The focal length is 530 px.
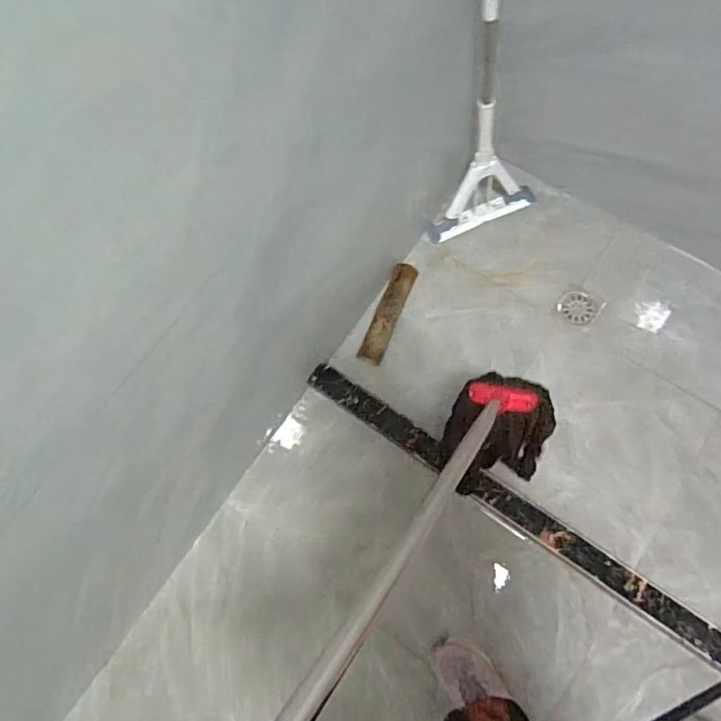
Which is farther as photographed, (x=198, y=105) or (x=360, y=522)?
(x=360, y=522)

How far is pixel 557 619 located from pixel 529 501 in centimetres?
24.7

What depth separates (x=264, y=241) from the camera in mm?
778

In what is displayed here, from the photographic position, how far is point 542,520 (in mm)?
1085

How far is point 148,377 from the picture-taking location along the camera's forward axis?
2.429 feet

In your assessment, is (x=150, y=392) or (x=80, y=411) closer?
(x=80, y=411)

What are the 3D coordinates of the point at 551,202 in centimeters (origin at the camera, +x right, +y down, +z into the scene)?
(48.6, -40.0, 132.3)

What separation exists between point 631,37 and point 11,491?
4.343 feet

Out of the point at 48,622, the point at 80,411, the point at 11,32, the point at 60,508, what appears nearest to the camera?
the point at 11,32

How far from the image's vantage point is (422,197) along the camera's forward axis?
1.22m

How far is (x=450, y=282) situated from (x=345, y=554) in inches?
27.69

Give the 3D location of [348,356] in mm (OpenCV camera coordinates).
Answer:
(-27, -9, 1254)

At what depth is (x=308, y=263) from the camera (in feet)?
3.20

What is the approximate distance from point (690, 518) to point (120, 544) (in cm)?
113.6

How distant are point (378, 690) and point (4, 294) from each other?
0.99 m

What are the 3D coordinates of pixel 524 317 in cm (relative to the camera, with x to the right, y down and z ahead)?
(40.0, -10.4, 126.9)

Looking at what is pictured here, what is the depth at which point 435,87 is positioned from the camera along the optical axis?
102.1 cm

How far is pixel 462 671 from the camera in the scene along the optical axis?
3.311ft

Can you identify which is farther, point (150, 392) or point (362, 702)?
point (362, 702)

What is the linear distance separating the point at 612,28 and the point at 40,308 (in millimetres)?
1159

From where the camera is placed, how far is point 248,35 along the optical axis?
55.1cm

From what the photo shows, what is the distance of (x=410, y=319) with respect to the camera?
51.22 inches

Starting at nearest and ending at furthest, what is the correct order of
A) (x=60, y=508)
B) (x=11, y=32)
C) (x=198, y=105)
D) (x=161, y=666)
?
(x=11, y=32)
(x=198, y=105)
(x=60, y=508)
(x=161, y=666)
